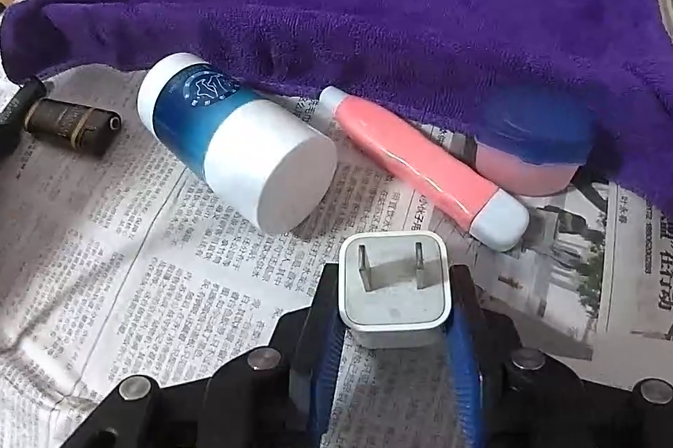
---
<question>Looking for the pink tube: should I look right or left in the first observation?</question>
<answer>right</answer>
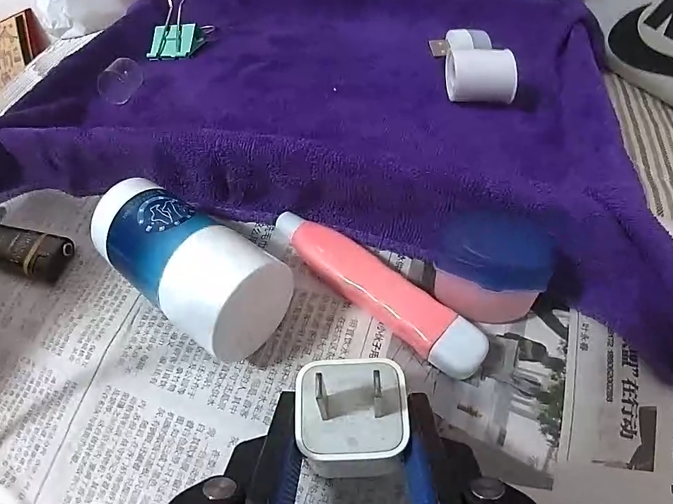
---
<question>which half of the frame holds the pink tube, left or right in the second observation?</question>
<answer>right</answer>
